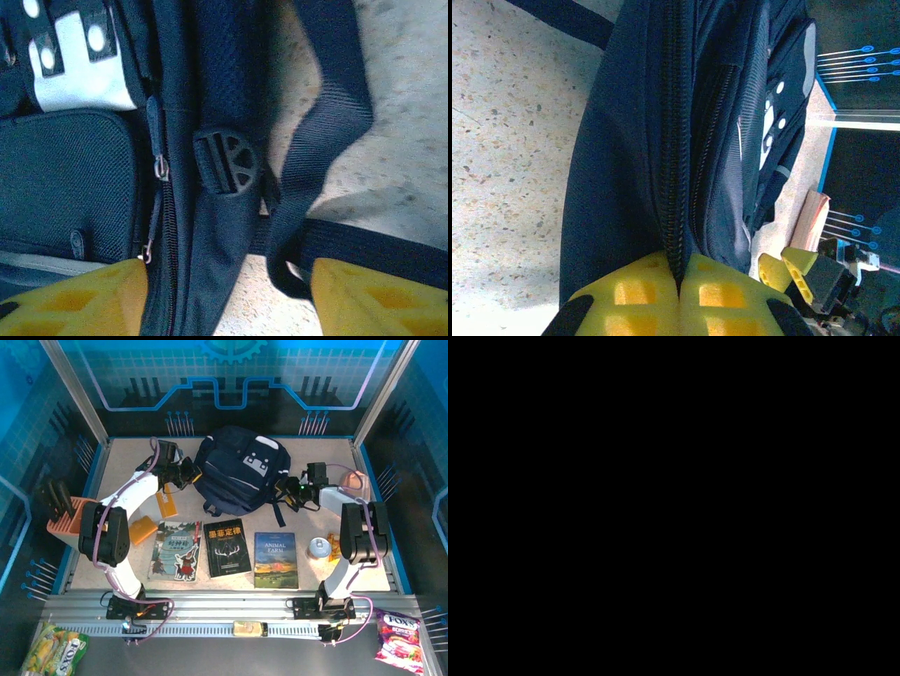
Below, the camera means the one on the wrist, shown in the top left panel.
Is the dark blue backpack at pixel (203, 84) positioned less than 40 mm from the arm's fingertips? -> no
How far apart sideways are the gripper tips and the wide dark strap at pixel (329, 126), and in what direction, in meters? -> right: 0.038 m
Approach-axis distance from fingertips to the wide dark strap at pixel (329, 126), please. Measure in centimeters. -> 3.4 cm
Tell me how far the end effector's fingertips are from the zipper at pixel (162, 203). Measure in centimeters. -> 6.9 cm
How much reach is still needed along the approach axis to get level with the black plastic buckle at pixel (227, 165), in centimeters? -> 3.6 cm
